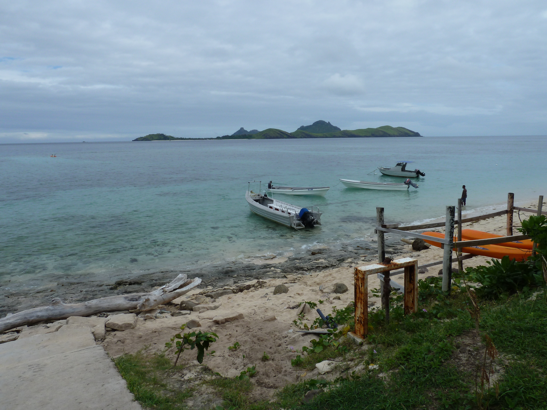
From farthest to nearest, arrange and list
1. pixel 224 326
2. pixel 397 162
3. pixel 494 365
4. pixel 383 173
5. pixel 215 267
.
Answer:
pixel 397 162, pixel 383 173, pixel 215 267, pixel 224 326, pixel 494 365

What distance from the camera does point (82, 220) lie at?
23.9m

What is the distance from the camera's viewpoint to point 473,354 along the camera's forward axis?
4285 millimetres

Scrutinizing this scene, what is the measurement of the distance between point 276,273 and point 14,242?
15.2 meters

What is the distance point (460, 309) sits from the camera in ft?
18.2

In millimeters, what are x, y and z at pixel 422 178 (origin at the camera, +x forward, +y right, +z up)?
(45375, 19647, 3439)

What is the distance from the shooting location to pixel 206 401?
4.54 metres

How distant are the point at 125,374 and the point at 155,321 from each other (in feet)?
10.4

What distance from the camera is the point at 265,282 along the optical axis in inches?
470

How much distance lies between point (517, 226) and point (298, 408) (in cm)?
1693

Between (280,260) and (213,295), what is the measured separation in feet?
15.5

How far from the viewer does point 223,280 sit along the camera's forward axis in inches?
497

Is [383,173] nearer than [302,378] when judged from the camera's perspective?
No

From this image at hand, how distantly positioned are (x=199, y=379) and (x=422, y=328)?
344 centimetres

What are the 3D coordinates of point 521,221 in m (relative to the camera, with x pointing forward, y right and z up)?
(5.81, 4.19, -0.28)

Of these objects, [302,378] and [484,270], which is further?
[484,270]

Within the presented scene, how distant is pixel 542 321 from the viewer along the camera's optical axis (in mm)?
4461

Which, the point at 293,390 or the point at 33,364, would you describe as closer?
the point at 293,390

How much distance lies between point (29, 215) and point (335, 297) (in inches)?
1040

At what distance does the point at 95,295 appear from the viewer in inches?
460

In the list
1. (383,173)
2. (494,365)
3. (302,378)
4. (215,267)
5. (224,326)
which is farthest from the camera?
(383,173)

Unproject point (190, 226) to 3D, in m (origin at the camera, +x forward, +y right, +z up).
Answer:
(21.67, -5.23, -1.34)

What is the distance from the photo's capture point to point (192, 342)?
18.2 feet
